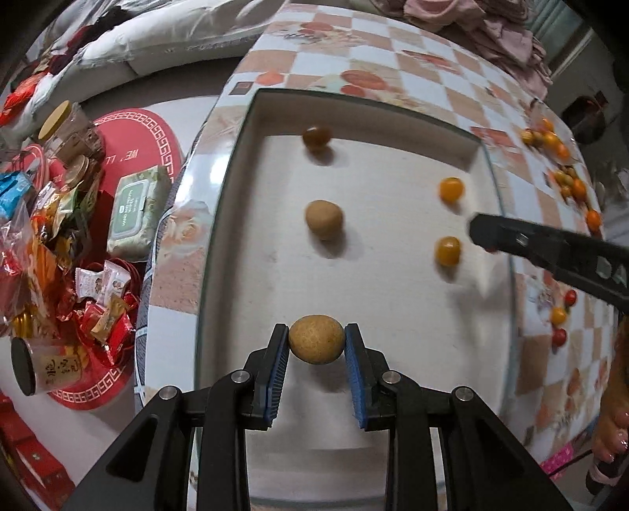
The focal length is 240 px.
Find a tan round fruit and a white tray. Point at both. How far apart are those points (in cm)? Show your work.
Tan round fruit: at (315, 337), depth ≈ 10.5 cm
White tray: at (442, 329), depth ≈ 15.8 cm
Gap across the image ≈ 9.4 cm
Depth gap = 15.8 - 10.5 = 5.3 cm
Total distance = sqrt(gap across the image^2 + depth gap^2) = sqrt(9.4^2 + 5.3^2) = 10.8 cm
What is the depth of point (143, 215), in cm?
29.0
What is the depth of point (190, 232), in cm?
15.9
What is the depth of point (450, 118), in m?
0.211
